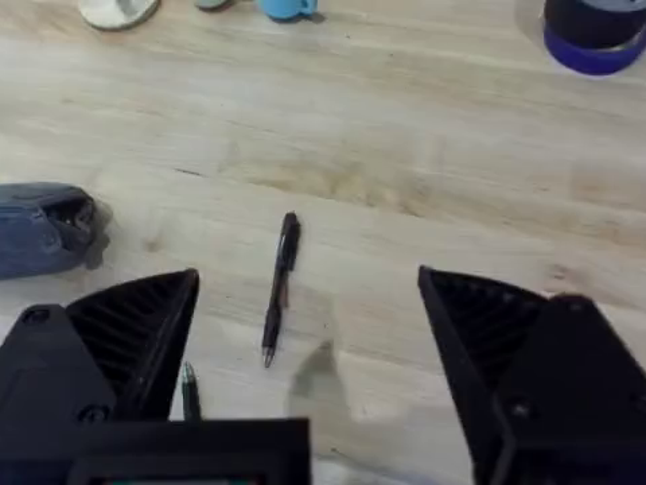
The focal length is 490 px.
**Question:** In this picture, how far from the camera is the surface at 246,373?
**Answer:** 429 mm.

**Question:** In this picture, how far from the camera is the surface at 456,49?
**Answer:** 524 mm.

**Question:** In this picture, how far from the camera is the surface at 137,50?
**Answer:** 552 mm.

**Question:** In this picture, how far from the camera is the surface at 551,227?
**Answer:** 455 mm.

**Question:** In this picture, how far from the camera is the surface at 329,160?
**Answer:** 490 mm.

**Question:** In this picture, how far from the camera is the surface at 78,237?
**Answer:** 444 mm.

**Question:** distance from camera to the surface at 432,248?
**Answer:** 455 mm.

